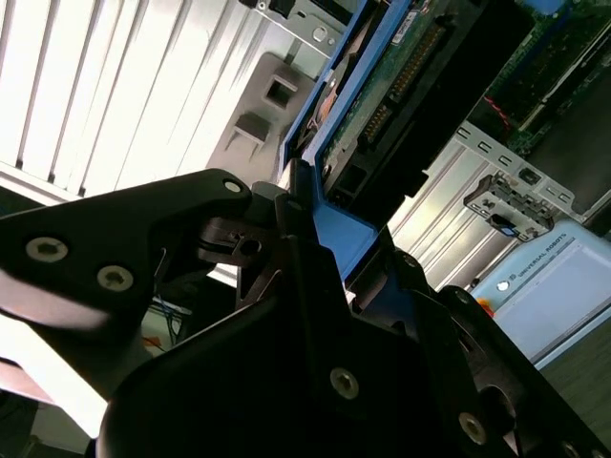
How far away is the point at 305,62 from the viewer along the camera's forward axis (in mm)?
420

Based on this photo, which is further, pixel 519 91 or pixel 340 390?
pixel 519 91

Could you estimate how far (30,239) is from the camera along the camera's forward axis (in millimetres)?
68

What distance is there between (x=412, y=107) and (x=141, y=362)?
10.4 cm

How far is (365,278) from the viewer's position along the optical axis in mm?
134

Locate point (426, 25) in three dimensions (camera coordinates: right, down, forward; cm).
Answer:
(3.7, -6.1, 11.4)

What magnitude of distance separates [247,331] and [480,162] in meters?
0.481

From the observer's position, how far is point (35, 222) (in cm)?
7.1

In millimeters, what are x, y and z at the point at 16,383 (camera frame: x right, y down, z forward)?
(-62, 34, 80)

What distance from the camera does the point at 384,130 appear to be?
12.6 centimetres

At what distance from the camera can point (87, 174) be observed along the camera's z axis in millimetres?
487

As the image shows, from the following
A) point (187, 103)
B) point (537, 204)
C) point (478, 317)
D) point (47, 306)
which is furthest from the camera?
point (187, 103)

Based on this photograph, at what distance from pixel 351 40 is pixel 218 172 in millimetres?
143

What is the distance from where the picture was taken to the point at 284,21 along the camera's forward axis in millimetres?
250

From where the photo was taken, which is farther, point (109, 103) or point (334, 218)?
point (109, 103)

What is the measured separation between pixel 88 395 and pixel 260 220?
0.061 meters

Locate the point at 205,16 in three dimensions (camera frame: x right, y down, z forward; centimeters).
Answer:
(-10.5, -22.4, 39.8)

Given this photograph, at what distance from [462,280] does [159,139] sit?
472 millimetres

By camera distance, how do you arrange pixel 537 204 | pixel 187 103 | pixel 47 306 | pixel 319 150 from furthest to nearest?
pixel 187 103, pixel 537 204, pixel 319 150, pixel 47 306

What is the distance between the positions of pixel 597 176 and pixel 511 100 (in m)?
0.112

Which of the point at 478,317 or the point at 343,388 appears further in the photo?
the point at 478,317

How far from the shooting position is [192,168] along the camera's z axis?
484 mm

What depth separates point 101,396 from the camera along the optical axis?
61mm
